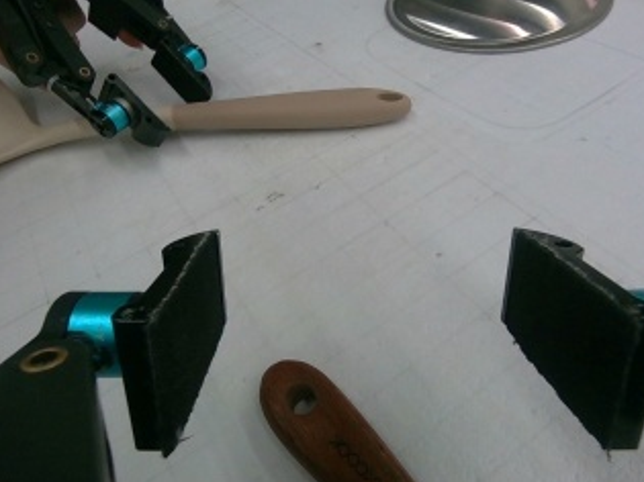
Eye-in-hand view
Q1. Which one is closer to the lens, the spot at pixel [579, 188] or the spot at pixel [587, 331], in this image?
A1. spot at pixel [587, 331]

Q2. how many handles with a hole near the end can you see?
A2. two

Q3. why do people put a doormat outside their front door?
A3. so people can wipe dirt off their shoes before going inside.

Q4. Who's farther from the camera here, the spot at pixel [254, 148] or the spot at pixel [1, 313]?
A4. spot at pixel [254, 148]

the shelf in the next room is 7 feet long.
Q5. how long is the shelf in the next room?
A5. 7 feet

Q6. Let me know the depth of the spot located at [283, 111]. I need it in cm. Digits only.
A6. 23.7

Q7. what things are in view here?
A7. a beige utensil, a dark brown wooden handle, part of a round shiny metal object, and black grippers with blue parts, all over a white surface.

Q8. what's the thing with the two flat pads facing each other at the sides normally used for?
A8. it's used for gripping and picking things up.

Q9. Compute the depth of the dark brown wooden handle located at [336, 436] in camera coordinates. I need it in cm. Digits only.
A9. 13.0

